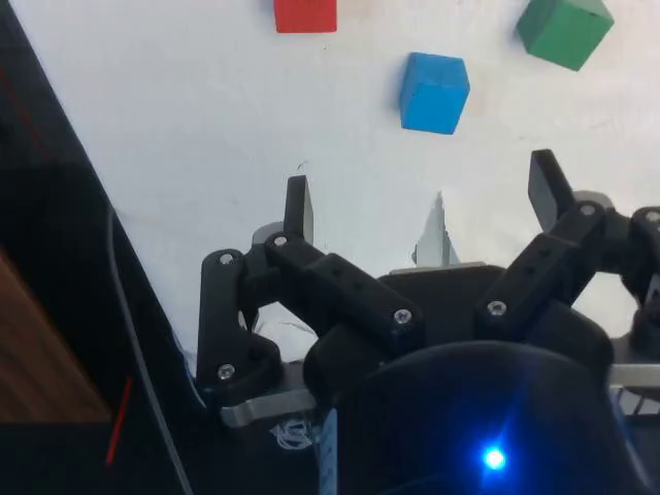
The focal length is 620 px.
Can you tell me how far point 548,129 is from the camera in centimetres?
62.9

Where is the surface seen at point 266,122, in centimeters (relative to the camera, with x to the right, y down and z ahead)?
(-6.6, -13.7, 62.9)

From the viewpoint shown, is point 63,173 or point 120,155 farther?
point 63,173

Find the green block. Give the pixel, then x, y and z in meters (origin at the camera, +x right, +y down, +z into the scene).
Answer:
(565, 32), at (0.185, -0.179, 0.500)

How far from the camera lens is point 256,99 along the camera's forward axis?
610 mm

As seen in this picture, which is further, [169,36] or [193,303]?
[193,303]

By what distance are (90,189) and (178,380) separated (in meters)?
0.679

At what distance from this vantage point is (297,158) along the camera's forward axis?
662mm

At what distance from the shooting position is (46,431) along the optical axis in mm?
1130

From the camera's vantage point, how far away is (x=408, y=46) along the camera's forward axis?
0.566 metres

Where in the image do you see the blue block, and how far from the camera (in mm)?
(433, 92), 541 mm

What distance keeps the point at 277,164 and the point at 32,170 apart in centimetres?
116.4

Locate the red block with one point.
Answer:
(304, 15)

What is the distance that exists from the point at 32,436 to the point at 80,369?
18.8cm

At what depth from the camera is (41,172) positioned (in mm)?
1599

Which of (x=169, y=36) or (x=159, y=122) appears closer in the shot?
(x=169, y=36)

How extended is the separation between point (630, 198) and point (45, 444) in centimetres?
101.2

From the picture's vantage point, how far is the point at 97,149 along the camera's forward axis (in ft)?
2.163

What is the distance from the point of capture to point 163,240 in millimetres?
760

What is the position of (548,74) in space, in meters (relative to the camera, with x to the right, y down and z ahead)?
(0.200, -0.170, 0.585)
